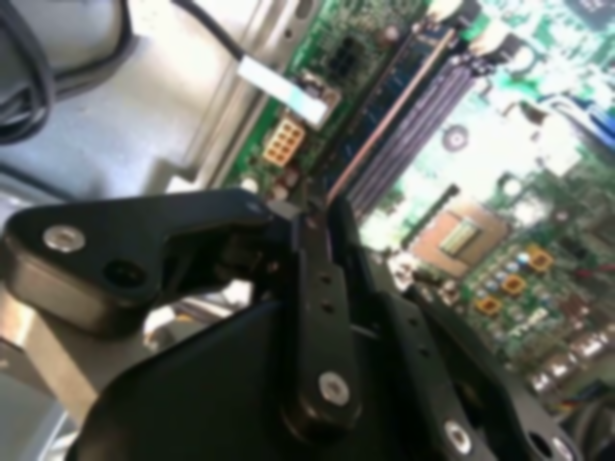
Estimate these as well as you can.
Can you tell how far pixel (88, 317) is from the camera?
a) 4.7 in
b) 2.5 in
b
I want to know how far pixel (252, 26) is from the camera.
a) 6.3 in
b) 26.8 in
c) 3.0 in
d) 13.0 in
a
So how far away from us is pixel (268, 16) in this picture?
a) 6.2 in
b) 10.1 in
a
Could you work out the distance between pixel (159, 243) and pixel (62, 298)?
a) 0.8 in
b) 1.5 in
a
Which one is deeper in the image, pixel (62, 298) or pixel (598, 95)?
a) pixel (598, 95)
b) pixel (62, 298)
a
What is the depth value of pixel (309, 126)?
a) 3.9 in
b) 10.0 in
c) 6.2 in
c
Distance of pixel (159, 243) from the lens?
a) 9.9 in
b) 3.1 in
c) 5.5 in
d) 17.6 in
b
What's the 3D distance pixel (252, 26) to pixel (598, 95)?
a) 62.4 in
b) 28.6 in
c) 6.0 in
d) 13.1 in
c
